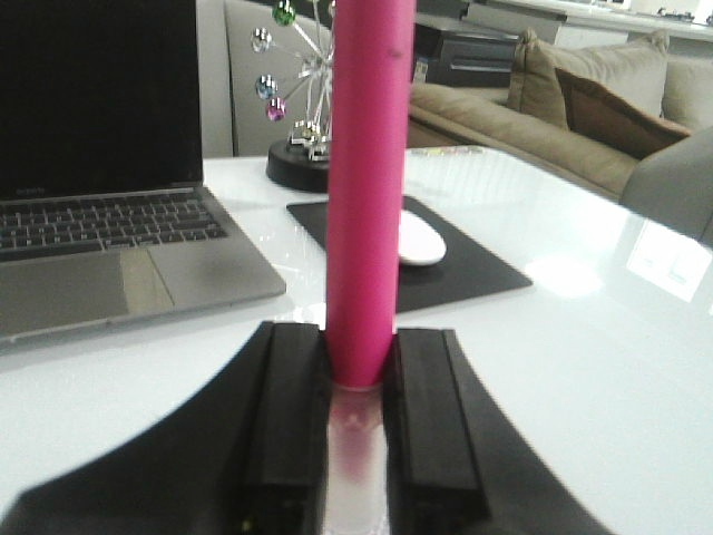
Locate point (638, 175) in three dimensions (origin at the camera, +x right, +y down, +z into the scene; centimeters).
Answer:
(46.0, -11.0, 90.0)

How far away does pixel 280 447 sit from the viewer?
3.09 inches

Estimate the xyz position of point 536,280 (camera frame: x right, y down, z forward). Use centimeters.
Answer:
(16.7, 3.5, 51.1)

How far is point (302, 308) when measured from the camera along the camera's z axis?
16.26 inches

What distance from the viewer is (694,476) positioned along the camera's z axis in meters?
0.323

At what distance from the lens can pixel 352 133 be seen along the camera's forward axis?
0.305ft

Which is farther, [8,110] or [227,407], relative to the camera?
[8,110]

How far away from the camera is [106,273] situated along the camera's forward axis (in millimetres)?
398

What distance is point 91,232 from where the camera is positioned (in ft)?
1.467

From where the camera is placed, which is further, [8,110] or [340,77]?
[8,110]

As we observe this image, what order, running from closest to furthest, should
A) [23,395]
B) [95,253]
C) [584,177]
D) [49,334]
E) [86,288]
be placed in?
[23,395]
[49,334]
[86,288]
[95,253]
[584,177]

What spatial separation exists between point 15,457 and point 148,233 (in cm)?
22.4

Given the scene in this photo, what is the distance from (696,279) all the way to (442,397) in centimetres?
58.1

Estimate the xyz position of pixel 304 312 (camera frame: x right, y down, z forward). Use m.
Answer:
(-0.039, 0.052, 0.408)

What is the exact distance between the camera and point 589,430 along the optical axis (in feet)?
1.127

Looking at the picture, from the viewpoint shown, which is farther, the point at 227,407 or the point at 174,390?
the point at 174,390

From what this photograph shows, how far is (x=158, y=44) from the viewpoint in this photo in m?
0.505

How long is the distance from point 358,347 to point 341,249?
0.020 m

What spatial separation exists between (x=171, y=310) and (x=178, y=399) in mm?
76

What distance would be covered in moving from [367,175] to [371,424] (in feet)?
0.167

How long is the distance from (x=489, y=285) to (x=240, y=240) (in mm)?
223

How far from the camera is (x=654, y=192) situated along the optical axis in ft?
2.839

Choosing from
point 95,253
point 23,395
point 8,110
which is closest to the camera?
point 23,395
